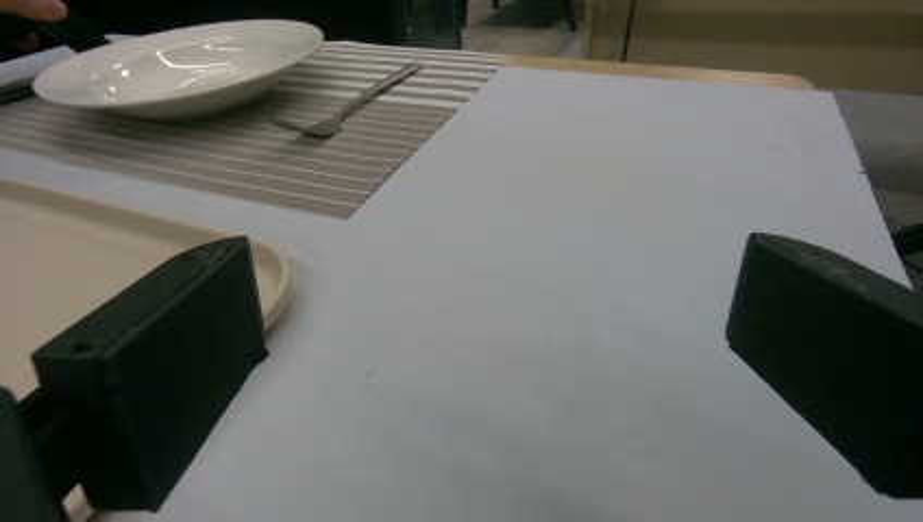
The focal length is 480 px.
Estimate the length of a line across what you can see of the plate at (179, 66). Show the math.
Actual size ≈ 18.7 cm
Edges: (36, 92), (308, 56)
Size in pixels = √((308 - 36)² + (92 - 56)²) = 274 px
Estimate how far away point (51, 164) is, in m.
0.317
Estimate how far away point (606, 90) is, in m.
0.365
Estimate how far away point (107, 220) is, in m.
0.243
